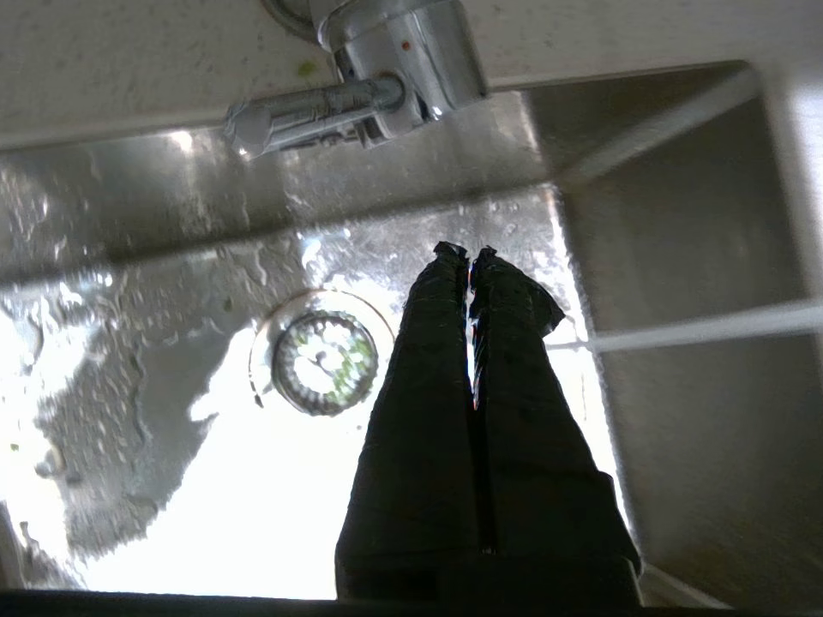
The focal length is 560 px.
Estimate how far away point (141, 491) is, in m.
0.399
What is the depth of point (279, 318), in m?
0.430
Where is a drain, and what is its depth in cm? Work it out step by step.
Pixel: (322, 348)
Endpoints: (309, 415), (332, 291)
Span in the image = √((332 - 309)² + (415 - 291)²) = 126 px
True span ≈ 9.9 cm
Depth = focal length × true span / span in the image = 560 × 9.9 / 126 = 44.0 cm
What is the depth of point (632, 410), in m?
0.471
